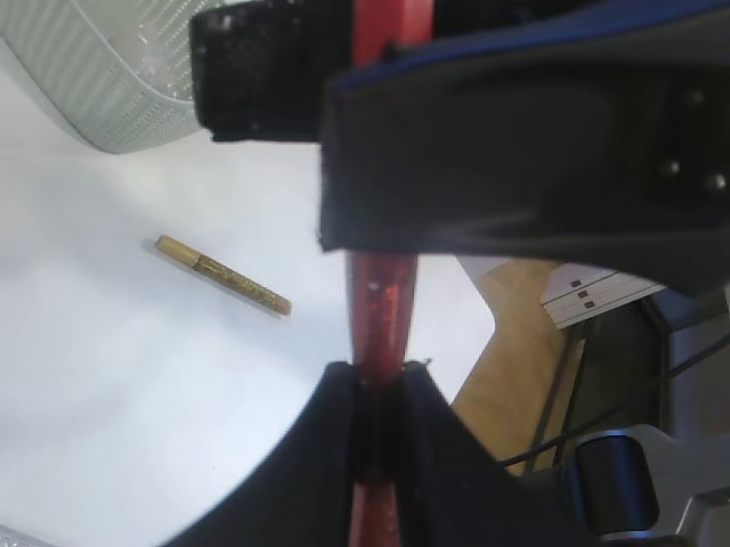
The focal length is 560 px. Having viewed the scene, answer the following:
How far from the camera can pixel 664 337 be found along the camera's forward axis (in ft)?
11.856

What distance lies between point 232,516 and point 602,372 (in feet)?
10.173

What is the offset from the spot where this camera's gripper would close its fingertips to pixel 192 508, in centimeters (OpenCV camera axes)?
(-11.3, 13.0, 24.1)

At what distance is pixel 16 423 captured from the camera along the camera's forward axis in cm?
31.2

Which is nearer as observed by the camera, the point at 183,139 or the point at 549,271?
the point at 183,139

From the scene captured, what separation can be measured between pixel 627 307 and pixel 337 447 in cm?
393.4

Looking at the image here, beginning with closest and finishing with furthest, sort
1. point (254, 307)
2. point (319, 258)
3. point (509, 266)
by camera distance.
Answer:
point (254, 307) → point (319, 258) → point (509, 266)

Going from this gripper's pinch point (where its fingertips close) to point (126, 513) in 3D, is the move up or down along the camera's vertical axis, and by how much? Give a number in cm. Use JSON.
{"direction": "down", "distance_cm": 12.0}

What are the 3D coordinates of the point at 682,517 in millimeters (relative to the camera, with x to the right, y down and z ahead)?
(222, 185, 397)

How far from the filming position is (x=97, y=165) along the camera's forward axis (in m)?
0.427

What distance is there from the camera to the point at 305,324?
508mm

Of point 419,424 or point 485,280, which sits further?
point 485,280

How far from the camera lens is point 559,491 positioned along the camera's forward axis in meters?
0.465

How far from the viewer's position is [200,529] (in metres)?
0.065

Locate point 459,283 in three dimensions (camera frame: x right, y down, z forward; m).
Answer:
(0.126, 0.038, 0.756)

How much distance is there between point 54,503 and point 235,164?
0.323 metres

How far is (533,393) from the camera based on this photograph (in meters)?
2.339

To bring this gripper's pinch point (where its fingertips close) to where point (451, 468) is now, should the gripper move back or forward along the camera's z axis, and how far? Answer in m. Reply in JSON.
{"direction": "back", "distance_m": 0.043}

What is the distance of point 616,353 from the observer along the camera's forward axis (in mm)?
3109

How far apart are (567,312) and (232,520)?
2948mm

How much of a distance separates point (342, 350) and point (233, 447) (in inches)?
6.03

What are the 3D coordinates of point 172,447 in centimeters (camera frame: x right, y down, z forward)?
(-12.6, 12.6, 37.0)

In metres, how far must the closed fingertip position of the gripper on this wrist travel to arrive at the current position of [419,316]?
0.535

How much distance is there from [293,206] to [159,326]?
210 millimetres

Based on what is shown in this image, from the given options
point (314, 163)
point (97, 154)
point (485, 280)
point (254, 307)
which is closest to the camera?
point (97, 154)

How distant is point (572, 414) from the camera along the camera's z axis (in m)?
2.416

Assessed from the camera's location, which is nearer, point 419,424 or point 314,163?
point 419,424
